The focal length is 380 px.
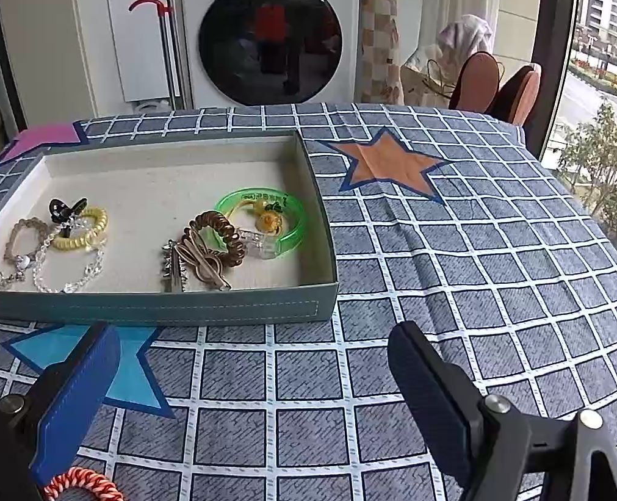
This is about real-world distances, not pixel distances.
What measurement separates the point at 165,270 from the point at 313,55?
3.843ft

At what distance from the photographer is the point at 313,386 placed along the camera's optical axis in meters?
0.208

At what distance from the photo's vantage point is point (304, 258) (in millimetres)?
284

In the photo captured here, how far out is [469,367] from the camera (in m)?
0.219

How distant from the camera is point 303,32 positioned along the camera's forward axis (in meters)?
1.132

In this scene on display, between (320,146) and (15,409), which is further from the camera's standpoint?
(320,146)

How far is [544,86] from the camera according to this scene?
0.887 m

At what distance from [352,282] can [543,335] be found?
6.14 inches

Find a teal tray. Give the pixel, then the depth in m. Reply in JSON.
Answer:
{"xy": [139, 307], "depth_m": 0.213}

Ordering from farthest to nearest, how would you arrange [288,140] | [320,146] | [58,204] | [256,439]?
[320,146] → [288,140] → [58,204] → [256,439]

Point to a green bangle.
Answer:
[262,218]

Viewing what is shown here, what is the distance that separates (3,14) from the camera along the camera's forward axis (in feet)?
2.100

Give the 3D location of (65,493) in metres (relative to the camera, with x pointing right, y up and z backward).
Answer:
(-0.122, -0.135, -0.138)

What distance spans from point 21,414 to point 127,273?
8.52 inches

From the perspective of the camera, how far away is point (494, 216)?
0.340m

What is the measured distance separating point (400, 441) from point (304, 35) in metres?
1.270

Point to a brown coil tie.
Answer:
(218, 236)

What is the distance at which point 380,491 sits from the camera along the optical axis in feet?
0.537

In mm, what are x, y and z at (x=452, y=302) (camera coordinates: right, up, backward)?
(105, -38, -258)
